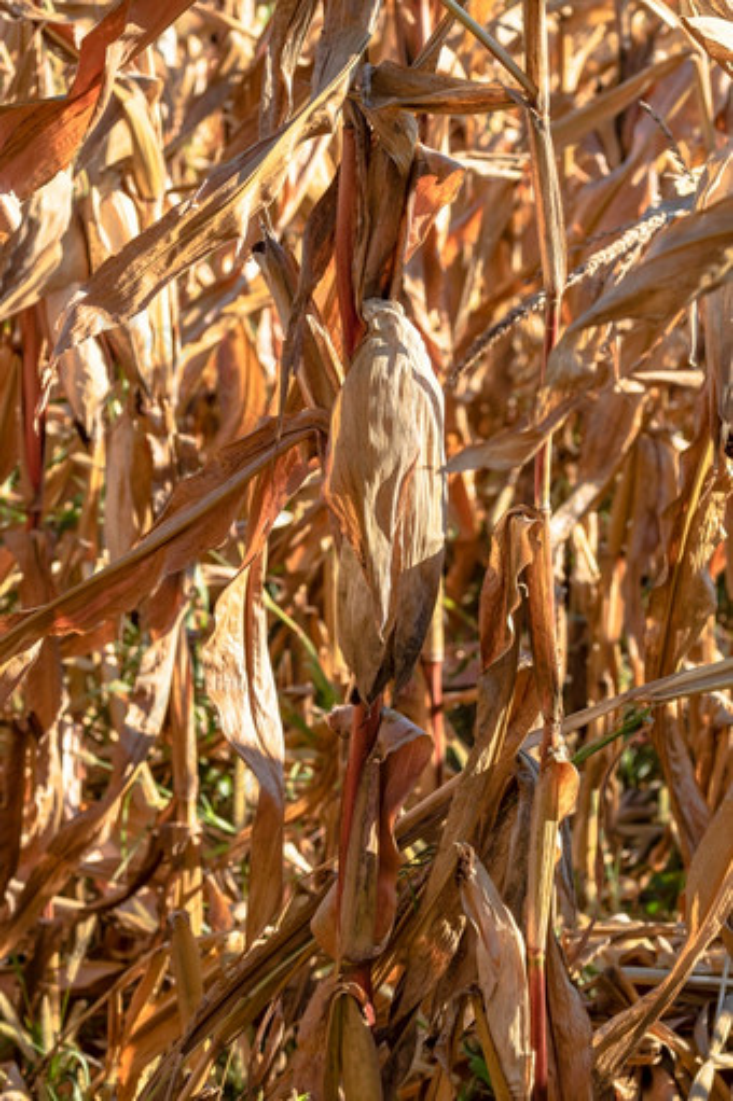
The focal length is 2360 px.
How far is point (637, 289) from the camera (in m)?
1.210
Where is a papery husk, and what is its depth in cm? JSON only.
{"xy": [389, 498], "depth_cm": 134.1}
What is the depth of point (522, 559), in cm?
137.0
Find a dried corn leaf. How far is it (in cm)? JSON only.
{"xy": [479, 759], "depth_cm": 143.2}
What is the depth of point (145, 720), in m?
1.795
